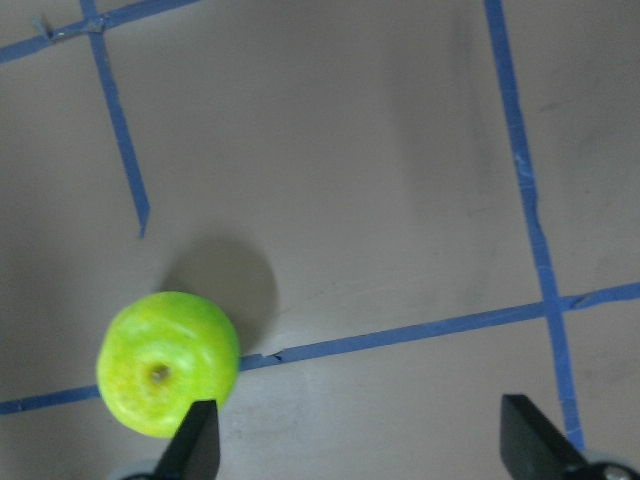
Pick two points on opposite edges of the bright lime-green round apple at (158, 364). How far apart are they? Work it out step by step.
Physical size ≈ 8.6 cm
Edge pixels: (103, 398), (230, 322)
Apparent size = √((230 - 103)² + (398 - 322)²) = 148 px
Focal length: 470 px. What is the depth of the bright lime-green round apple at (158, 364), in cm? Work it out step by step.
Distance = focal length × physical size / apparent size = 470 × 8.6 / 148 = 27.3 cm
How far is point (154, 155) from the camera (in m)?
0.303
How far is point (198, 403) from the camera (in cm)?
14.2
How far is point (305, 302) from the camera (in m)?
0.307
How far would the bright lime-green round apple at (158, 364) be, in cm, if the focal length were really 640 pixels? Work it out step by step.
Distance = focal length × physical size / apparent size = 640 × 8.6 / 148 = 37.2 cm
